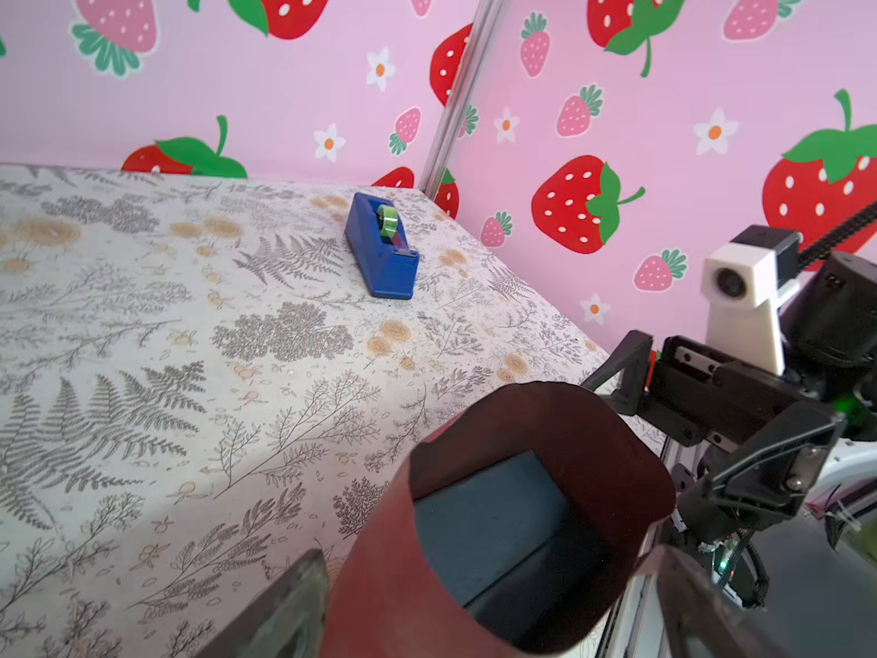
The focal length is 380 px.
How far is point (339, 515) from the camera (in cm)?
30.3
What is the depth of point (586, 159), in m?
0.728
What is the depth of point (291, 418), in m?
0.340
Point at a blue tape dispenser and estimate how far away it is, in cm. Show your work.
Location: (388, 260)
Endpoints: (357, 192), (406, 298)
Size in the image = sqrt((406 - 357)^2 + (298 - 192)^2) = 117 px
True size: about 16.4 cm
Distance = focal length * true size / size in the image = 380 * 16.4 / 117 = 53.3 cm
